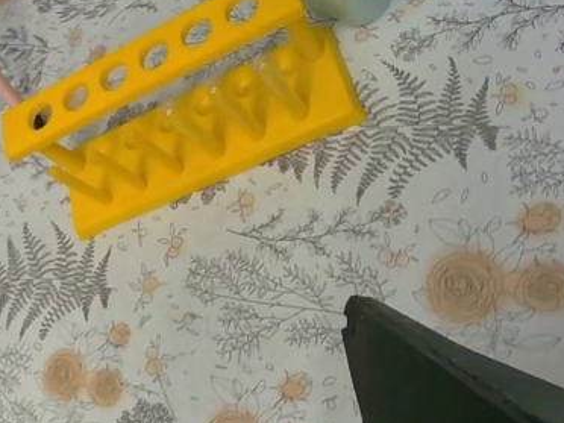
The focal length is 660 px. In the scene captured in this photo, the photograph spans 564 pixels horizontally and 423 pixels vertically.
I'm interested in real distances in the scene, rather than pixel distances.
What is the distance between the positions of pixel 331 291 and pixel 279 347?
49 millimetres

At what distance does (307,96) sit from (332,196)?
72 millimetres

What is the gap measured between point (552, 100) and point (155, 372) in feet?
1.00

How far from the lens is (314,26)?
484 mm

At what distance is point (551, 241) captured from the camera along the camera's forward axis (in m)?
0.40

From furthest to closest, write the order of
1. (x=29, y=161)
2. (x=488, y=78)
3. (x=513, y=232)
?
(x=29, y=161) → (x=488, y=78) → (x=513, y=232)

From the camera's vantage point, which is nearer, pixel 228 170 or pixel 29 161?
pixel 228 170

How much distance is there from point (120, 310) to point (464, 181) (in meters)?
0.25

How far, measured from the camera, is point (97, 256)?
498 millimetres

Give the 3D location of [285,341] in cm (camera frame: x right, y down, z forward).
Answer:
(0.1, 8.4, 42.7)

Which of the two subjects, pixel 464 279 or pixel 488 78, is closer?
pixel 464 279

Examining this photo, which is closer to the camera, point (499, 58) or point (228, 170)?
point (499, 58)

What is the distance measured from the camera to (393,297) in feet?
1.36

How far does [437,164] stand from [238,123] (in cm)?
13.0

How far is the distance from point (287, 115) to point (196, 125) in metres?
0.06

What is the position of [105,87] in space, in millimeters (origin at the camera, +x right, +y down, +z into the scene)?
(-120, -84, 433)

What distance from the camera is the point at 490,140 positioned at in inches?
16.72

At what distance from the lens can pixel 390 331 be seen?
0.406 ft

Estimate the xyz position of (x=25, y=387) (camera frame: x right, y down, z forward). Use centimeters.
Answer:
(-20.1, 13.8, 48.5)

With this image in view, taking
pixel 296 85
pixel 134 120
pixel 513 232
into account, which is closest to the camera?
pixel 513 232

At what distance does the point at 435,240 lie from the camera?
1.368 feet

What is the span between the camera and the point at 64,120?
43.2 cm

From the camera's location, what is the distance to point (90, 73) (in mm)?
437
